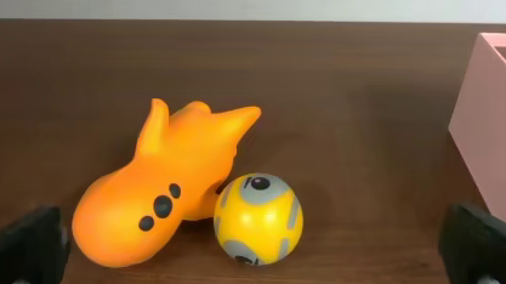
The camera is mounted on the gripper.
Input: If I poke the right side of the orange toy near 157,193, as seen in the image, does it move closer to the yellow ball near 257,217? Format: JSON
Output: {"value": "no"}
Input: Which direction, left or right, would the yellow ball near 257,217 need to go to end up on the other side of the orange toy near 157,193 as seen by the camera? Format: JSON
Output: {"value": "left"}
